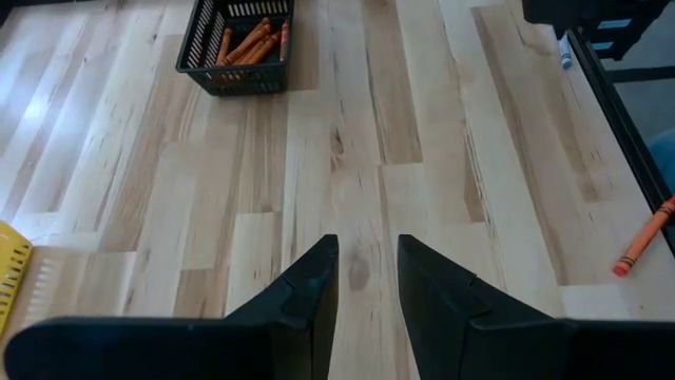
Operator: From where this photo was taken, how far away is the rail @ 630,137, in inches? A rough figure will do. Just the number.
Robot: 13
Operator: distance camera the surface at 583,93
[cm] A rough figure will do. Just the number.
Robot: 35
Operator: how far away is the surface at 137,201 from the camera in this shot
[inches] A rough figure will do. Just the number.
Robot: 13
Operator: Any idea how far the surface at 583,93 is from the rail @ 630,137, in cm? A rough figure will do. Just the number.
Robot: 6
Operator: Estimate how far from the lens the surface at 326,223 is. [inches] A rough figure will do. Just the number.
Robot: 12
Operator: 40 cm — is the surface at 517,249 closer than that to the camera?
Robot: Yes
